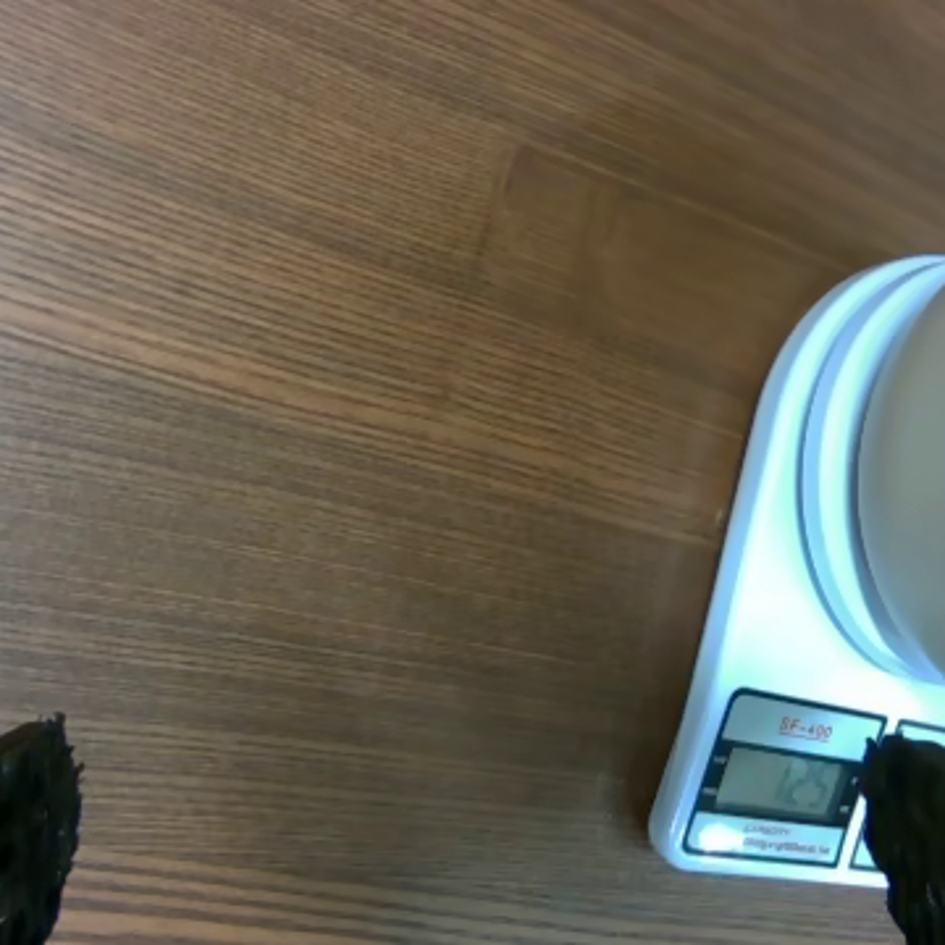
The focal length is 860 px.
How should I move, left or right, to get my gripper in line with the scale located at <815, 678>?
right

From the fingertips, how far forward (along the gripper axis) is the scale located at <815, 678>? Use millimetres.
143

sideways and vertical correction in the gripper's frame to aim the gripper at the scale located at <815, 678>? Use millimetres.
102 right and 104 down

